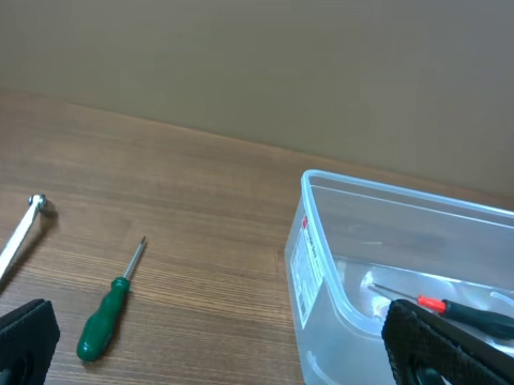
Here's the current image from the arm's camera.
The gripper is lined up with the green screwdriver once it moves 8.8 cm to the left and 12.3 cm down.
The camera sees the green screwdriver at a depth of 24.9 cm.
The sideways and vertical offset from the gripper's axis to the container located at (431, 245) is 22.7 cm to the right and 14.5 cm down.
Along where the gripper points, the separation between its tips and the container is 24.4 cm.
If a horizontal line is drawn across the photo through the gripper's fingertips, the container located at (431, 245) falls above it.
